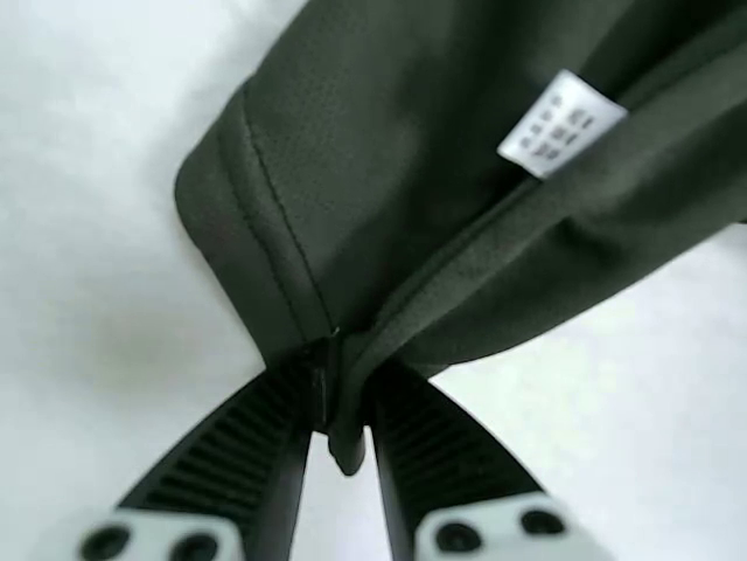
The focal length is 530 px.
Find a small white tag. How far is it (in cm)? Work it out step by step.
Position in the image: (569, 117)
Endpoints: (532, 107), (583, 149)
Apparent size = √((583 − 532)² + (149 − 107)²) = 66 px
Physical size ≈ 1.3 cm
Depth = focal length × physical size ÷ apparent size = 530 × 1.3 ÷ 66 = 10.4 cm
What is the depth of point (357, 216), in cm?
11.0
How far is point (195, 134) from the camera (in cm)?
10.8
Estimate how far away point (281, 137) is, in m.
0.101
